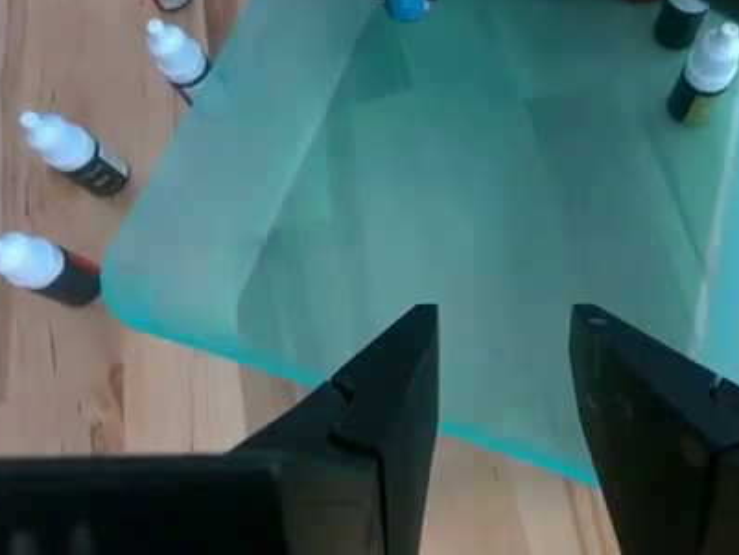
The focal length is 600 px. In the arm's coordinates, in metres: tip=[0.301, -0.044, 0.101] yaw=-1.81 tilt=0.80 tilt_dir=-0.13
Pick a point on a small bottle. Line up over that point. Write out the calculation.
Small bottle: pixel (703, 69)
Spot straight below the gripper: (517, 411)
Gap right in the image ≈ 0.074 m
Gap up in the image ≈ 0.118 m
Image right, in the arm's axes = (cos(yaw), sin(yaw)) = (cos(-1.81), sin(-1.81)) = (-0.237, -0.972)
Image up, in the arm's axes = (-sin(yaw), cos(yaw)) = (0.972, -0.237)
Move = gap right × image right + gap up × image up = 0.074 × (-0.237, -0.972) + 0.118 × (0.972, -0.237) = (0.097, -0.100) m
New position = tip + move = (0.301, -0.044) + (0.097, -0.100) = (0.398, -0.144) m
Length of the move = √(0.097² + (-0.100)²) = 0.139 m
Lined up to begin with (within 0.02 m)? 0.139 ≥ 0.02, so no
